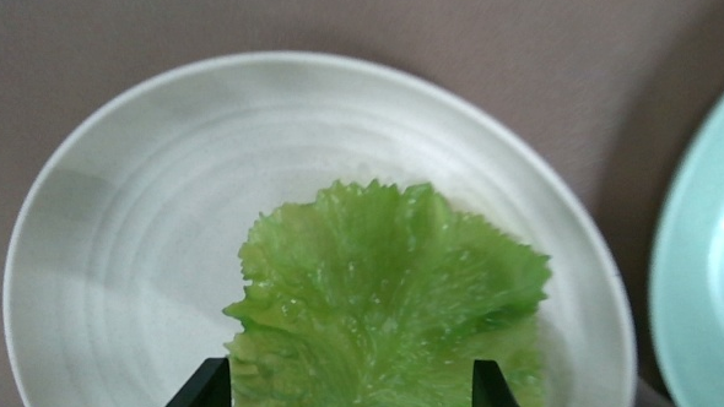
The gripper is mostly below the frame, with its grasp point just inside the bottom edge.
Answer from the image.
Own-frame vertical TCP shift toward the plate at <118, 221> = up
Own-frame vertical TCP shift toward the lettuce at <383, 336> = up
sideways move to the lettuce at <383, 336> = right 1.1 cm
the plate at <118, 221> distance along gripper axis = 1.5 cm
